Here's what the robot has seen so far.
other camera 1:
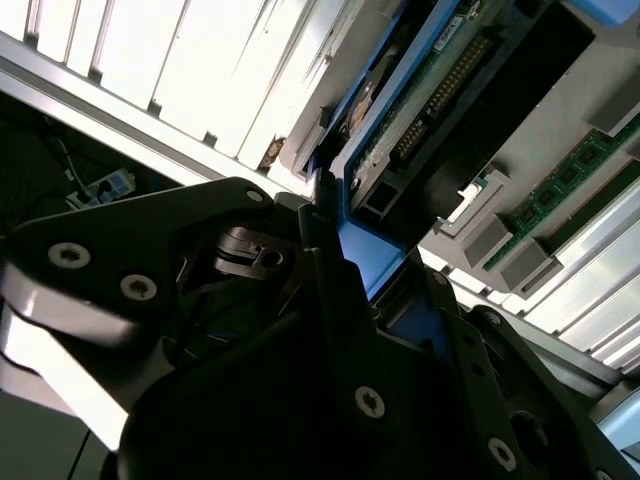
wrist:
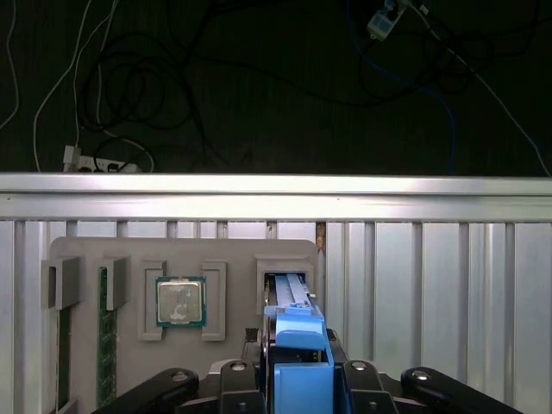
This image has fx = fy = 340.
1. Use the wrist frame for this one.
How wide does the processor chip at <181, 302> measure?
about 3.7cm
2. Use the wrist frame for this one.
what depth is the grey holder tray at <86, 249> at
about 25.9cm
